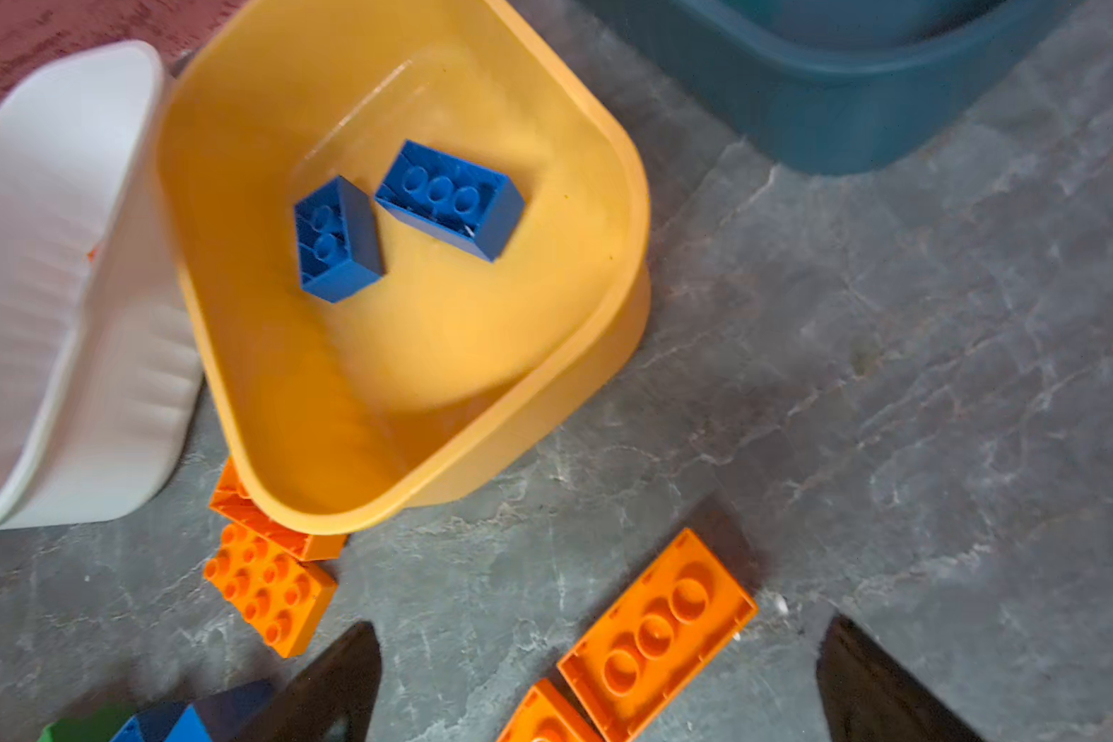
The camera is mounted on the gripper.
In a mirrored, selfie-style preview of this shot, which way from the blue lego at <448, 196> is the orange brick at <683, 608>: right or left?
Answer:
left
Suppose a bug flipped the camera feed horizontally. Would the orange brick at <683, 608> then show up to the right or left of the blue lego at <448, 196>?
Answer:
left
